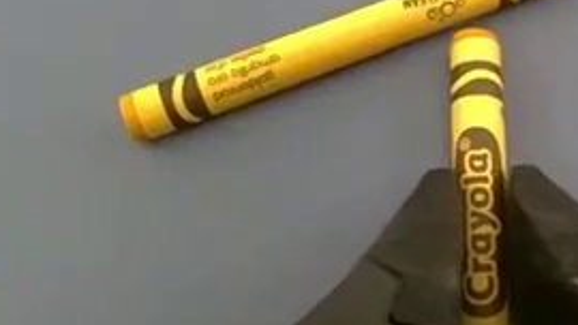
**Question:** Depth to the yellow-orange crayon @ 478,172, please. (in centimeters)
**Answer:** 10.5

**Question:** What distance separates the yellow-orange crayon @ 478,172 from the point at 392,253 in centimeters?
**Answer:** 3.4

**Question:** What's the length of the vector from the yellow crayon @ 367,35 to the point at 546,142 in centimeters?
**Answer:** 3.5

**Question:** How far from the camera would you say the yellow crayon @ 367,35 is in centimeters?
**Answer:** 11.9

